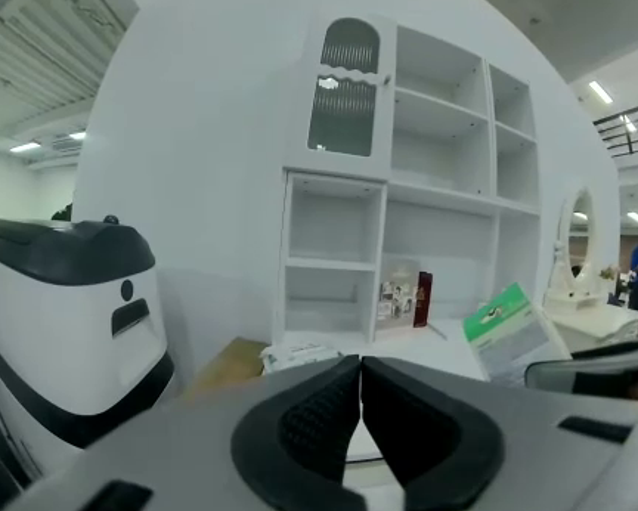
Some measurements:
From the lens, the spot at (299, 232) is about 855 millimetres away.
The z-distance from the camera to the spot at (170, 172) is 848 millimetres.
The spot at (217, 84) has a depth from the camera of 813 millimetres.
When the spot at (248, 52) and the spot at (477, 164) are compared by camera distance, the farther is the spot at (248, 52).
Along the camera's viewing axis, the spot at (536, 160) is 617 millimetres out.
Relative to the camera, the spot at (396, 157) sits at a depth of 840 millimetres.
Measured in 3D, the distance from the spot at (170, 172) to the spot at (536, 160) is 1552 millimetres.
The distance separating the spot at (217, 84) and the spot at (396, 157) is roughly 849 millimetres.
